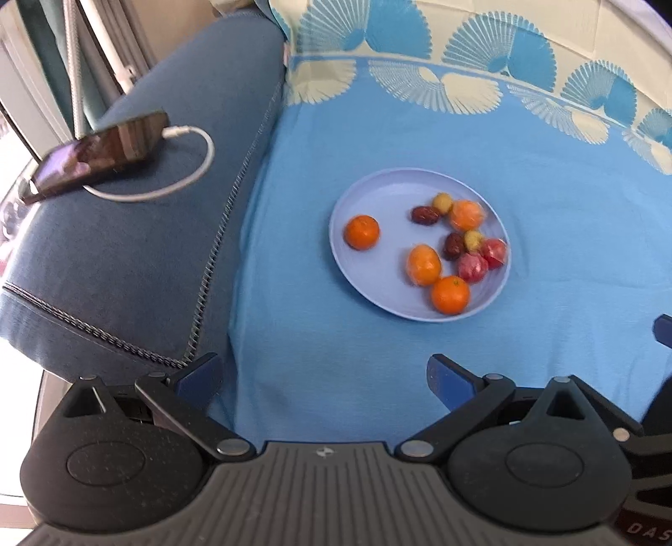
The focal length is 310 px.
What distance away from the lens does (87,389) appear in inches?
2.94

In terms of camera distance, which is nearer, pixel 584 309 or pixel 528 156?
pixel 584 309

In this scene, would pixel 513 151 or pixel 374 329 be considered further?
pixel 513 151

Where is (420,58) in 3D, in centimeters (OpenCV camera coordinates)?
(18.9, -45.0, 49.4)

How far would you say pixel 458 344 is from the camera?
27.8 centimetres

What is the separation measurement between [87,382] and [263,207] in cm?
31.4

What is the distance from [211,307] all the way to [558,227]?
435 millimetres

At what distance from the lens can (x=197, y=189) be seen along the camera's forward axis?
0.880ft

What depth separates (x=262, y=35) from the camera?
0.42 meters

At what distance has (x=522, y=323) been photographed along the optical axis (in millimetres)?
280

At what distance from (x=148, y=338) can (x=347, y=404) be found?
0.573ft

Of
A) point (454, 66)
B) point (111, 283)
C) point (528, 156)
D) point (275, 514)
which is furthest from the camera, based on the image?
point (454, 66)

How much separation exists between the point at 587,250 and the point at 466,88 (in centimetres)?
39.2

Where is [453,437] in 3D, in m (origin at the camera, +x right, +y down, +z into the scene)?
(0.030, 0.037, 0.063)

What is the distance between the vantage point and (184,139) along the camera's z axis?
0.827 ft

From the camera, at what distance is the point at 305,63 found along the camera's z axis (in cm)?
50.7

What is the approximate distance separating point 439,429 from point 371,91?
1.917 feet

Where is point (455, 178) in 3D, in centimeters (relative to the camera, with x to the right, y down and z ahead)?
(17.6, -14.0, 38.6)

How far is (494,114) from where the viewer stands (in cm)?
45.4

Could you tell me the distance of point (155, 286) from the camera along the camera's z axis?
0.21m

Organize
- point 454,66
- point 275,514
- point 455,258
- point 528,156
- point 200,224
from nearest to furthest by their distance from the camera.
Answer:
point 275,514, point 200,224, point 455,258, point 528,156, point 454,66

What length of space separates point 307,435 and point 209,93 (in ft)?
1.25

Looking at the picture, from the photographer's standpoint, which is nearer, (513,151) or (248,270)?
(248,270)
